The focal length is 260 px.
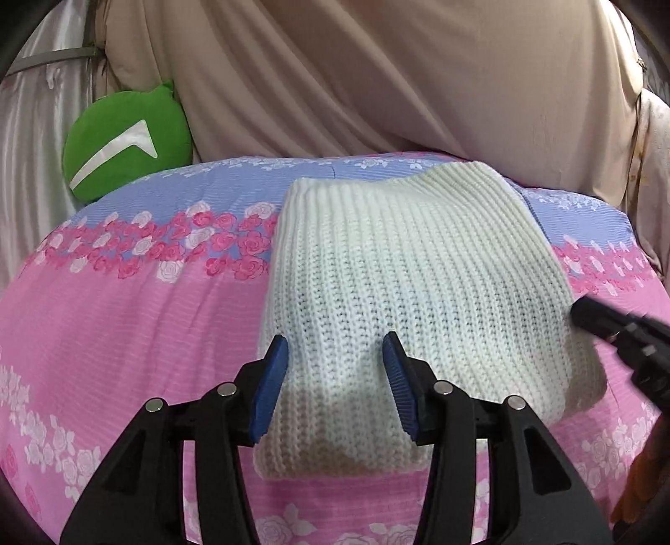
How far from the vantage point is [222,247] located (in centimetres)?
24.8

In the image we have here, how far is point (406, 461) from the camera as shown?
9.0 cm

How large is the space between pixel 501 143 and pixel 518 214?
381 mm

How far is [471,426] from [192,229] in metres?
0.312

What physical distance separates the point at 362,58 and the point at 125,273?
1.561ft

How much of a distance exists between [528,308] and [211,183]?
40.2cm

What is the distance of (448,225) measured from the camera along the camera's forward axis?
17.0 centimetres

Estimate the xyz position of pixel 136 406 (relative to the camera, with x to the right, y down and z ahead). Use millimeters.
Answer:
(-136, 91, 121)

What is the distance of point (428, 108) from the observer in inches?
15.07

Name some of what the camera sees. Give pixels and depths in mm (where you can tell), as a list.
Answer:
- folded white knit garment (411, 285): 137 mm
- green round cushion (125, 138)
- beige draped cloth (376, 76): 351 mm

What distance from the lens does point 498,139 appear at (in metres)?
0.393

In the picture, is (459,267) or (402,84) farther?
(402,84)

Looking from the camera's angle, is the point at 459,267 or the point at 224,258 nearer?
the point at 459,267

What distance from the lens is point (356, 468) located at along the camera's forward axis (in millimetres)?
92

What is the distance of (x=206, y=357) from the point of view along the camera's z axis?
158 millimetres

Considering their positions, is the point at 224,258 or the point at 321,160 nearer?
the point at 224,258

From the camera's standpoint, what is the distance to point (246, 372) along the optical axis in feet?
0.280

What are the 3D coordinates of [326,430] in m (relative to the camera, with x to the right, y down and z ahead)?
(-0.003, 0.070, 0.101)
